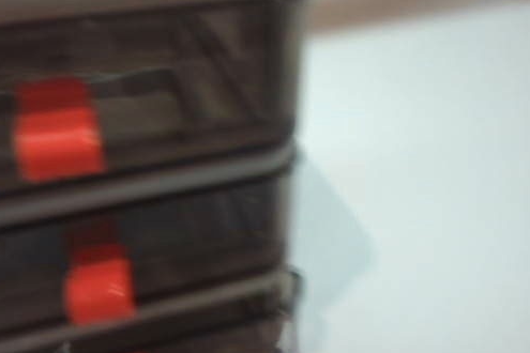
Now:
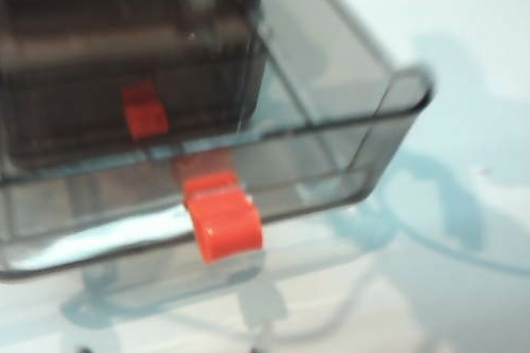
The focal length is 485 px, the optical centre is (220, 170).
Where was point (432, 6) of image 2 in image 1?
[446, 138]
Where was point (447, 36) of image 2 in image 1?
[474, 178]
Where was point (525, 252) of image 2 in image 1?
out of view
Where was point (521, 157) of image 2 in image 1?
out of view
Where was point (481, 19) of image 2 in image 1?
[509, 146]
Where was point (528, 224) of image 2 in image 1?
out of view
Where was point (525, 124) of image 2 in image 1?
out of view
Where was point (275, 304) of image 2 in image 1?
out of view
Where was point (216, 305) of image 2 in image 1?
out of view
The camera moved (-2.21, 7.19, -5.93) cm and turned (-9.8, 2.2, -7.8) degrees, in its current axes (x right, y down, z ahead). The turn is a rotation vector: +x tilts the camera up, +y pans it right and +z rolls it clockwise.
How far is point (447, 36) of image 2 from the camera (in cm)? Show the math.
In image 1: (474, 178)
Lens distortion: small
With the camera's turn undone = (474, 178) rotated by (9.8, -2.2, 7.8) degrees = (454, 128)
Shift in y = 128 - 36 = 92 px
Pixels from centre = 128 - 170 = -42 px
Depth = (focal length * move down - pixels from centre * move ahead) / shift = (485 * 7.19 - (-42) * (-5.93)) / 92 = (3487.15 - 249.06) / 92 = 3238.09 / 92 = 35.2 cm
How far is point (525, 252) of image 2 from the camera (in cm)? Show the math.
In image 1: out of view, so can't triangulate
Estimated depth: about 22.9 cm
